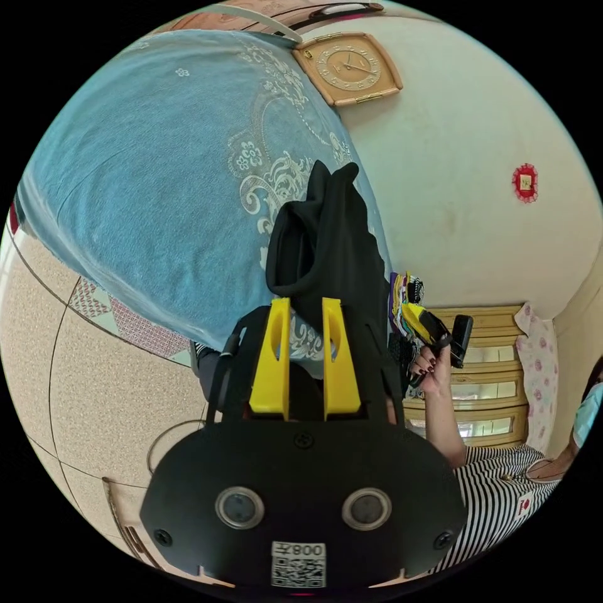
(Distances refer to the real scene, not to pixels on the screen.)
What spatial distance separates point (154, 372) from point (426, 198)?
1.70 m

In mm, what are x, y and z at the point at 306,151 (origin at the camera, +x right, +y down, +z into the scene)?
(6, -350, 308)

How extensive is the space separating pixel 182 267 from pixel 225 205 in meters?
0.08

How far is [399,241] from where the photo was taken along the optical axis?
1215 mm

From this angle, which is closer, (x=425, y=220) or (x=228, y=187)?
(x=228, y=187)

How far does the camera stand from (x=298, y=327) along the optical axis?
0.886 feet

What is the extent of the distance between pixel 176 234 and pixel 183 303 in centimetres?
6.2

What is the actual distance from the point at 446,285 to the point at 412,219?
940 mm

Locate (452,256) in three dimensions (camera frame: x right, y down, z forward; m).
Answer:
(1.264, -0.429, 1.146)

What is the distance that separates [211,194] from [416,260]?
1.64 meters

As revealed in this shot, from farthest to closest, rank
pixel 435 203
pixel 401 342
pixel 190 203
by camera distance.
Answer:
pixel 401 342 > pixel 435 203 > pixel 190 203

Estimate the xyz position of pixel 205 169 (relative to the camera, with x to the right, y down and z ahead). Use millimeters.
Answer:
(-100, -140, 131)

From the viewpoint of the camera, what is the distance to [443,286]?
1.50 metres

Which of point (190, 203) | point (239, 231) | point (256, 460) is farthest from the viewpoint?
point (239, 231)

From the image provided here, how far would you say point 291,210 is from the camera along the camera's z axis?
0.712ft

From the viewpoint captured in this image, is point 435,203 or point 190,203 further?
point 435,203

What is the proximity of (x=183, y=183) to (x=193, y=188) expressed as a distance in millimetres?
12

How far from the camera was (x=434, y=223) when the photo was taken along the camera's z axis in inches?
37.91

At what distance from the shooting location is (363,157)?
738 mm

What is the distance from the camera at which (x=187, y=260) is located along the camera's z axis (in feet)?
0.43

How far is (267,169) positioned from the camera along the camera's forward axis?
21.1 centimetres

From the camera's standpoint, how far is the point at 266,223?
21.2cm

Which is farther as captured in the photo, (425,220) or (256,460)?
(425,220)
